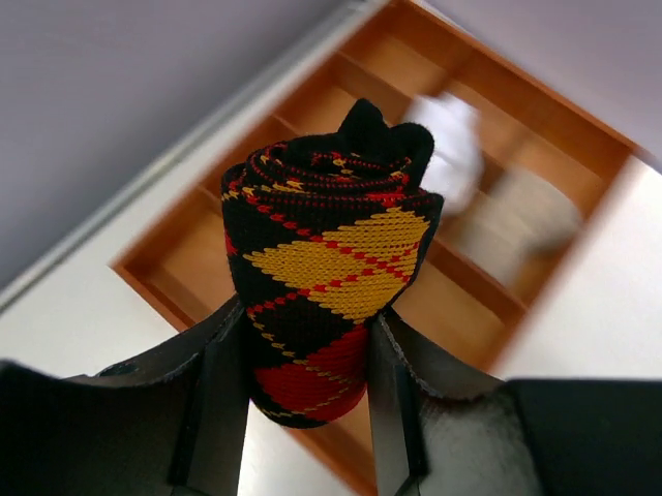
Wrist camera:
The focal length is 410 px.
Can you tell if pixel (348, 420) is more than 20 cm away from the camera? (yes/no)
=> Yes
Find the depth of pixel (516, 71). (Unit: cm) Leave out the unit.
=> 33.6
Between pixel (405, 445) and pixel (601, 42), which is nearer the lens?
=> pixel (405, 445)
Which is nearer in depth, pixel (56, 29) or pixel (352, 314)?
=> pixel (352, 314)
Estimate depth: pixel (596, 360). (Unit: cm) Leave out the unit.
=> 32.6
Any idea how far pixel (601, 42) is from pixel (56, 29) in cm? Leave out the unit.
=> 41.4
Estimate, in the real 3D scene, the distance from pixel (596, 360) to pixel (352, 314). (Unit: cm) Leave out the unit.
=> 31.1
